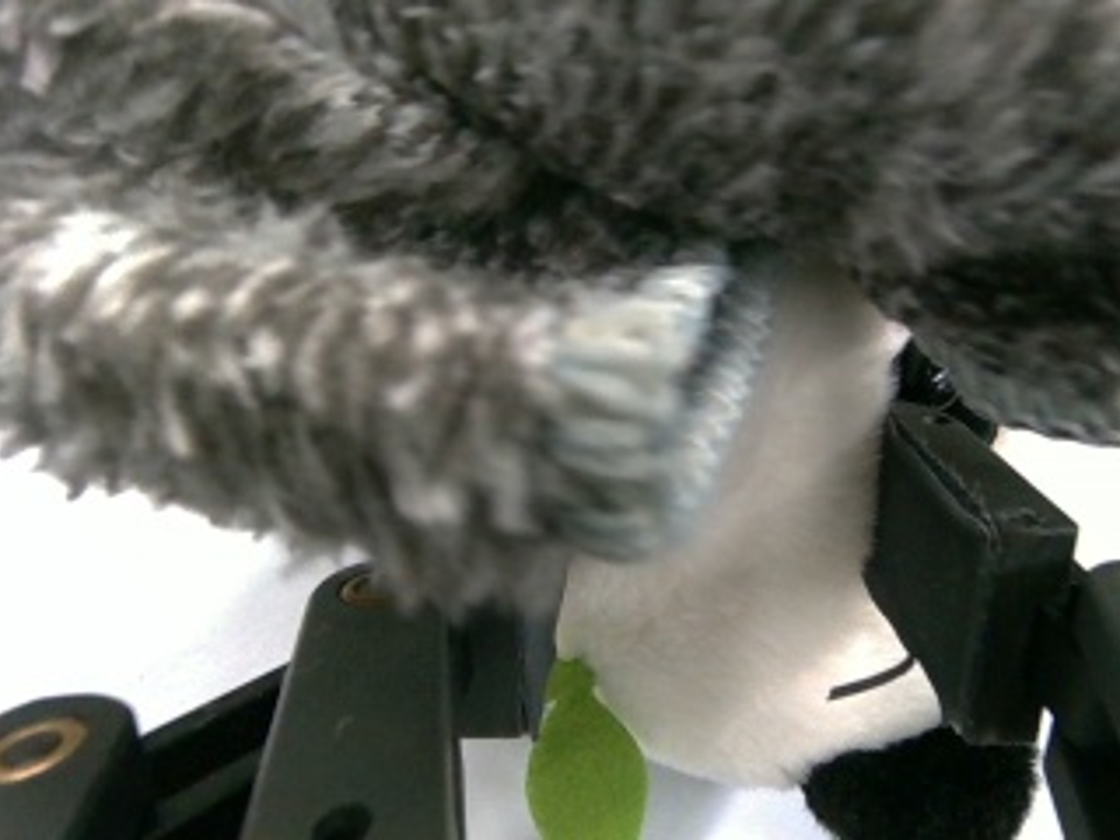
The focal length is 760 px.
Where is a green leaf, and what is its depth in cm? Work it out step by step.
Pixel: (586, 764)
Edge pixels: (533, 750), (638, 750)
Size in the image = 638 − 533 = 105 px
Real size ≈ 1.4 cm
Depth = focal length × real size ÷ size in the image = 760 × 1.4 ÷ 105 = 10.1 cm
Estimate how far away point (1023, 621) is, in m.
0.07
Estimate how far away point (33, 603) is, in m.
0.14
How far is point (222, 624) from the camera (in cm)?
14.4
